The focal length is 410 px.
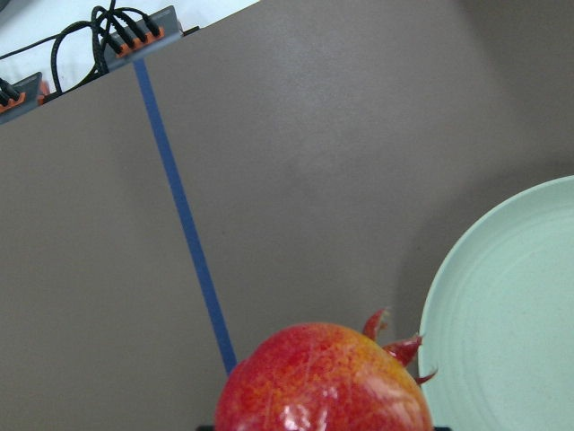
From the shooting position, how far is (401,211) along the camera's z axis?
0.303m

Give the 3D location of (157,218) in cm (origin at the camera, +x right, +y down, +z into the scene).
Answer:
(-10.5, 0.4, 33.5)

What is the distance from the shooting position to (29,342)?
0.337 metres

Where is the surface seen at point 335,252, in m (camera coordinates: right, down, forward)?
(0.036, 0.029, 0.307)

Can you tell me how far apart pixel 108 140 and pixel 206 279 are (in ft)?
0.488

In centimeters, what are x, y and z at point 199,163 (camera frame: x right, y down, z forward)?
(-7.1, -4.1, 33.6)

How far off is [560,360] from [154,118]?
13.70 inches

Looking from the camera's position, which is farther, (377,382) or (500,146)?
(500,146)

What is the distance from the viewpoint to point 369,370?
13.7 centimetres

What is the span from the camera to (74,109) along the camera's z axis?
0.363 meters

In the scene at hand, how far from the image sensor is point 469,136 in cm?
30.3

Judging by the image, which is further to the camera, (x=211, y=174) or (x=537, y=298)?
(x=211, y=174)

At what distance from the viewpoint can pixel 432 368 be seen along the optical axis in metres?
0.259

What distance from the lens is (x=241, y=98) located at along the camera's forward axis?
1.111 ft

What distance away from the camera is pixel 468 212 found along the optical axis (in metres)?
0.295

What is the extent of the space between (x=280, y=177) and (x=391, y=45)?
0.135 metres

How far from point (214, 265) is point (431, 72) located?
22.3 centimetres

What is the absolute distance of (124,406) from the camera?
0.316 meters

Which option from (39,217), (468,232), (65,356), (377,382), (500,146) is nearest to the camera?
(377,382)

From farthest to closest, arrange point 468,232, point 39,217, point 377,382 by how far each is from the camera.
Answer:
point 39,217
point 468,232
point 377,382

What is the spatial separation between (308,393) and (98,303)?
0.845 feet

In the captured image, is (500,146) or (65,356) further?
(65,356)

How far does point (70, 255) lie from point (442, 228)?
0.971ft
